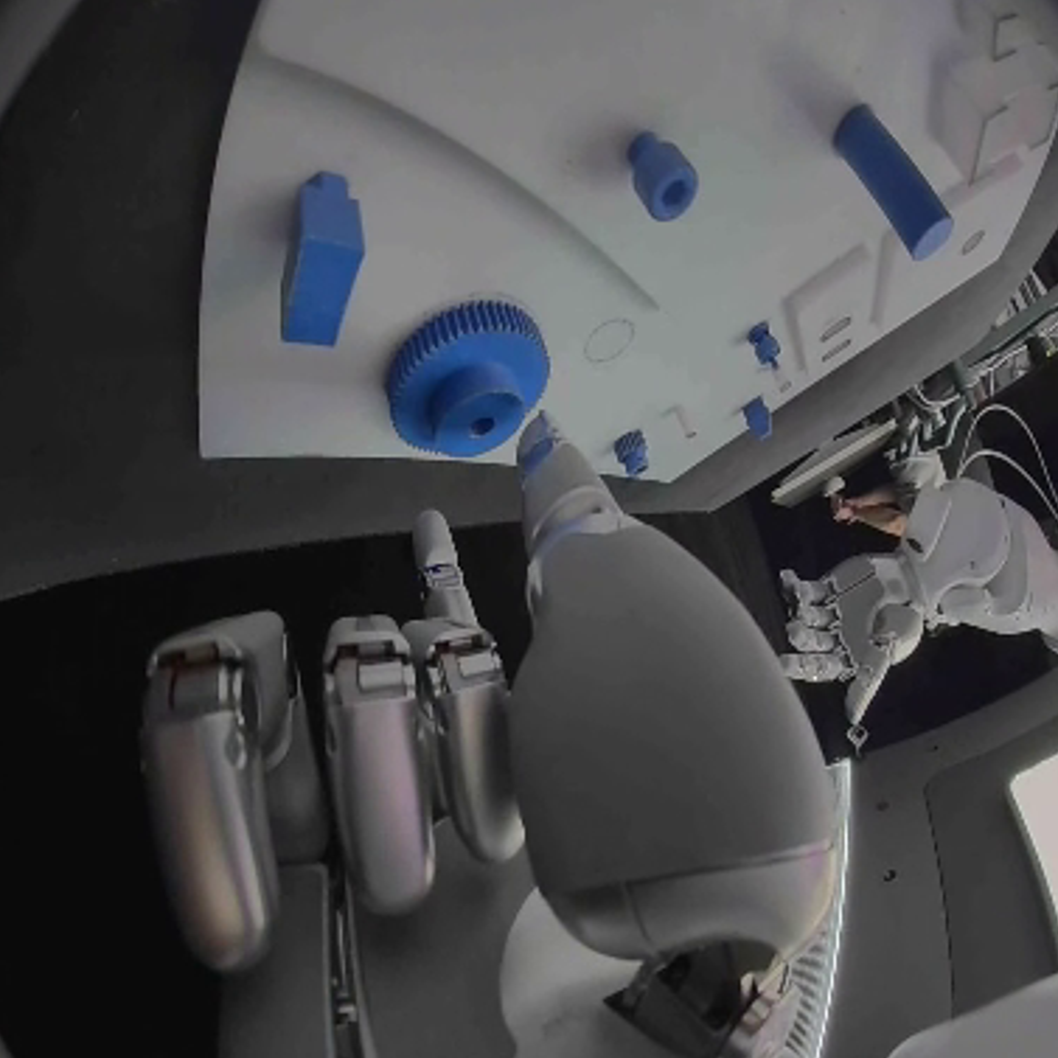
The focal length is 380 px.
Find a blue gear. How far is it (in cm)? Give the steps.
Location: (470, 377)
Edges: (407, 440), (528, 318)
Size in the image = √((528 − 407)² + (440 − 318)²) = 172 px
Actual size ≈ 5.5 cm
Depth = focal length × actual size ÷ size in the image = 380 × 5.5 ÷ 172 = 12.2 cm
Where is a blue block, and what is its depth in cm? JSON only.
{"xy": [324, 259], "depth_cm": 5.2}
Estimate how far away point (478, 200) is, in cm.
7.6
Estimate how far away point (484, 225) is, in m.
0.083
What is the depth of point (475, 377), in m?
0.114
